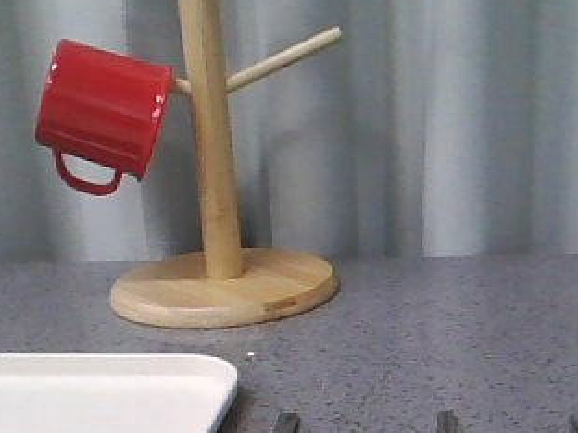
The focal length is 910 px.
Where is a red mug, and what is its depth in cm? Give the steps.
Location: (102, 102)
Opposite edges: (40, 106), (156, 137)
Apparent size = sqrt((156 - 40)^2 + (137 - 106)^2) = 120 px
Physical size ≈ 6.7 cm
Depth = focal length * physical size / apparent size = 910 * 6.7 / 120 = 50.8 cm
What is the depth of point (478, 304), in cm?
56.2
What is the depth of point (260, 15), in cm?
64.1
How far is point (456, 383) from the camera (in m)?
0.446
